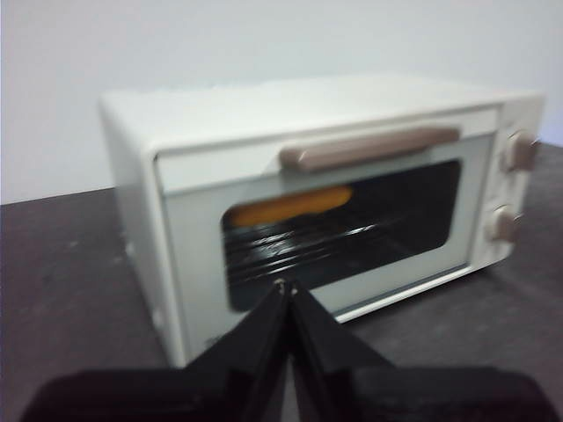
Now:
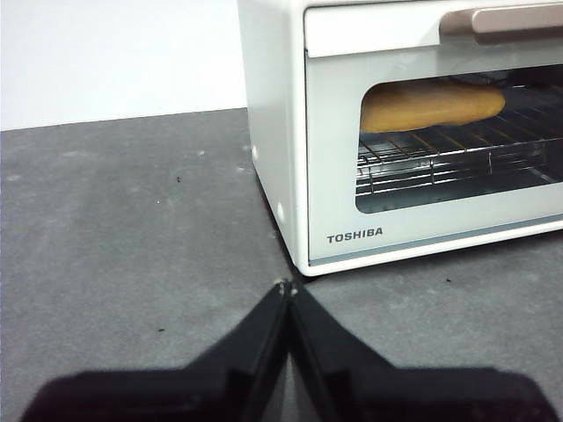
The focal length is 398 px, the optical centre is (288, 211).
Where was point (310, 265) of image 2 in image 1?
hidden
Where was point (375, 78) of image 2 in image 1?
[229, 203]
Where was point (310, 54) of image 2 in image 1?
[165, 193]
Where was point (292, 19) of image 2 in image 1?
[143, 167]
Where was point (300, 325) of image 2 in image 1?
on the gripper
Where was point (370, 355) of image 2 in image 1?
on the gripper
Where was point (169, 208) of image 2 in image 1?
[36, 317]
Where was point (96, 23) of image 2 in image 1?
out of view
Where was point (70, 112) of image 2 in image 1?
out of view
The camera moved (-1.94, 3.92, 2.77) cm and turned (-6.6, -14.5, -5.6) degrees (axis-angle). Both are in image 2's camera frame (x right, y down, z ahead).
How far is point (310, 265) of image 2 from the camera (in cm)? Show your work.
Same point in image 1: hidden, so can't triangulate
Estimated depth ≈ 28.5 cm
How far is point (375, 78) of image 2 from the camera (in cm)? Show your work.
Same point in image 1: (229, 203)
Lens distortion: small
Corrected for the turn = (229, 203) rotated by (6.6, 14.5, 5.6) degrees = (334, 156)
Parallax in y = 156 − 78 = 78 px
Pixels from centre = 156 − 211 = -55 px
Depth = (focal length × move down − pixels from centre × move ahead) ÷ parallax = (398 × 3.92 − (-55) × 2.77) ÷ 78 = (1560.16 − (-152.35)) ÷ 78 = 1712.51 ÷ 78 = 22.0 cm
